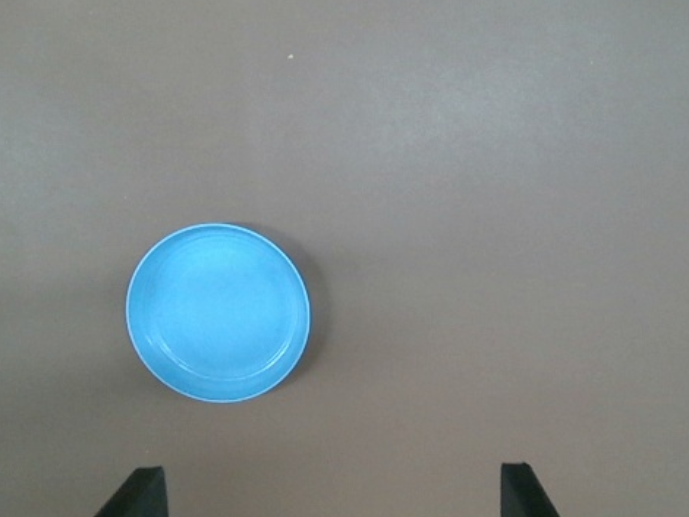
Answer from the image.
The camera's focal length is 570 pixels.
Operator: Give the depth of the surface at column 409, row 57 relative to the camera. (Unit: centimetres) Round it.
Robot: 59
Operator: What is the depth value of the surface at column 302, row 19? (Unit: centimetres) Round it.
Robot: 59
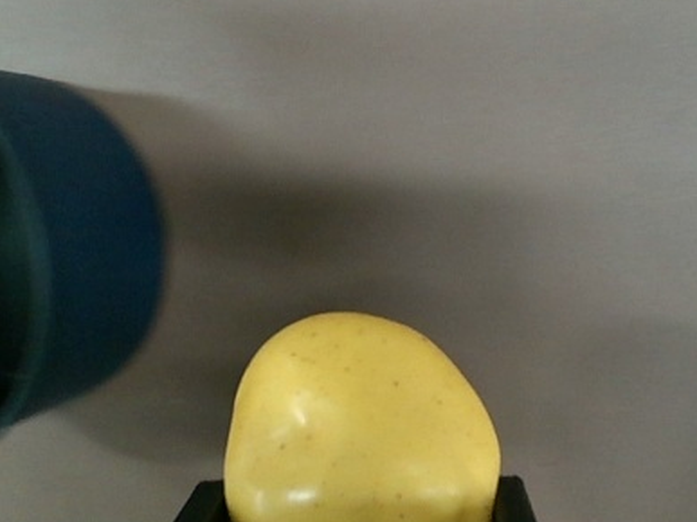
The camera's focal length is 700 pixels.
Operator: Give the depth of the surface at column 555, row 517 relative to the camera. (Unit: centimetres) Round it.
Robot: 28
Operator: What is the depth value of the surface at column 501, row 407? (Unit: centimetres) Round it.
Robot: 29
